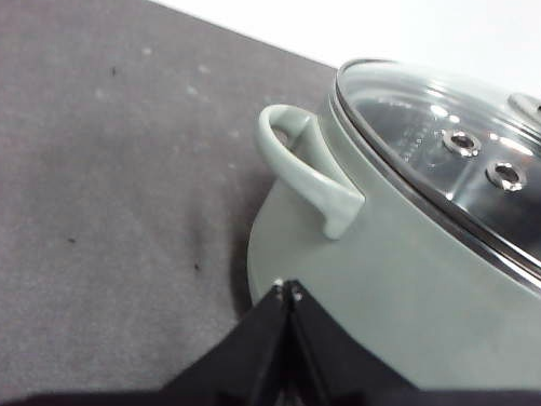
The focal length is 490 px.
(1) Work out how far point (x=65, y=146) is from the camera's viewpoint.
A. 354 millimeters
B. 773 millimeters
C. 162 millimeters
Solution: A
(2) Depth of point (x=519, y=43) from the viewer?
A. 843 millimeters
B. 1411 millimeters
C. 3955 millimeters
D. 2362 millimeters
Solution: A
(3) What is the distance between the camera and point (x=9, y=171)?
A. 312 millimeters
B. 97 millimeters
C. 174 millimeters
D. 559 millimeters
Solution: A
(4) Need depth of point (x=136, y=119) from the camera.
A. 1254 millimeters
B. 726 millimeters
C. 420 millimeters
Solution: C
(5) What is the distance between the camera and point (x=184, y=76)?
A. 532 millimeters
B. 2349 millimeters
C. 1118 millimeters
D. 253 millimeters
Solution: A
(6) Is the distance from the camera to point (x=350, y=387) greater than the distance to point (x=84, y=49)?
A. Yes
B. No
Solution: B
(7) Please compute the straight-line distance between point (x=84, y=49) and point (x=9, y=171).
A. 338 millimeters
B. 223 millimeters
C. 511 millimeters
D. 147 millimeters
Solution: B
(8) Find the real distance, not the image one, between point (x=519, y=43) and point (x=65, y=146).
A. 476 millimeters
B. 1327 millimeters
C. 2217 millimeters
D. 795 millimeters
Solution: D
